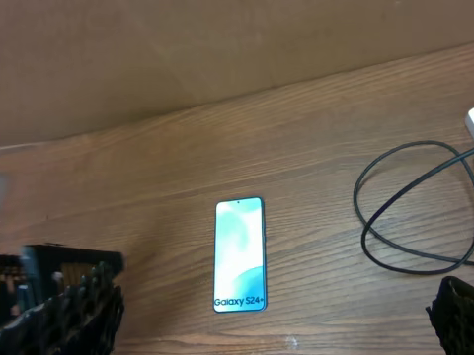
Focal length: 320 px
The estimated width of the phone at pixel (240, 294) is 7 cm.
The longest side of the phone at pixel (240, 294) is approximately 16 cm.
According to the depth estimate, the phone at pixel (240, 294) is 43 cm from the camera.
